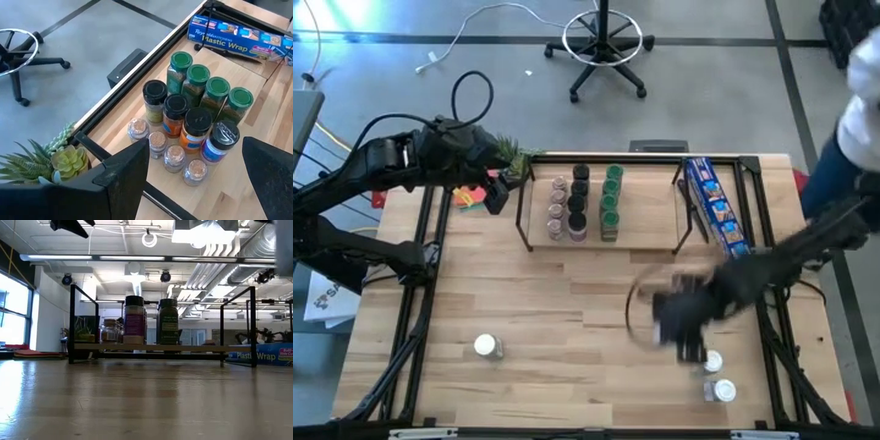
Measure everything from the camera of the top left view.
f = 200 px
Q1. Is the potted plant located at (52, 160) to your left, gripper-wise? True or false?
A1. true

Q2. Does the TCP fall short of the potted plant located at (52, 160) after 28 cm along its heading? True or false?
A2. false

